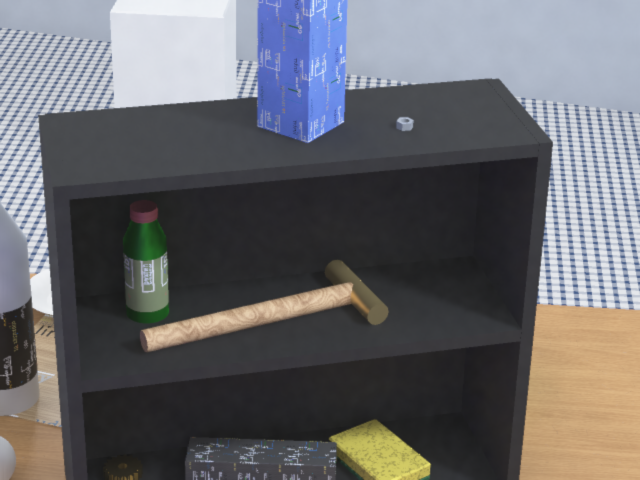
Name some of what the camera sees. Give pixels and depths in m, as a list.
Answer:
- hammer [272, 311]: 1.764 m
- sponge [378, 454]: 1.914 m

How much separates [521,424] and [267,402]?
0.323 meters

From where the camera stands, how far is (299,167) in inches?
63.40

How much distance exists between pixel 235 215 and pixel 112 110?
199mm

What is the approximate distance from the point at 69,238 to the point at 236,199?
0.906 feet

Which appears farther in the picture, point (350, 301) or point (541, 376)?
point (541, 376)

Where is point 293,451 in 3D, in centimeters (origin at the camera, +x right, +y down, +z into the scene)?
(-3.2, 25.4, 189.0)

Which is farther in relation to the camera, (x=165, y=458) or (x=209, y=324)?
(x=165, y=458)

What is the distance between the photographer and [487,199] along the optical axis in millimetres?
1850

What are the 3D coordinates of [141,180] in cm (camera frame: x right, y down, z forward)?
(-17.9, -6.0, 157.5)

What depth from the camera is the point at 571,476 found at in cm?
194.8

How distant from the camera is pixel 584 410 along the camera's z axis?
2072 millimetres

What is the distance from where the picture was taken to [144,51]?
12.361 ft

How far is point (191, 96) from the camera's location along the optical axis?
3.814m

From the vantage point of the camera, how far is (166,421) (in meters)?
1.935

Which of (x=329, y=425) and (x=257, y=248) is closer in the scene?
(x=257, y=248)

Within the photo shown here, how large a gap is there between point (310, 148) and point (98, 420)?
488 millimetres

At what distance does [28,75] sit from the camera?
16.166ft
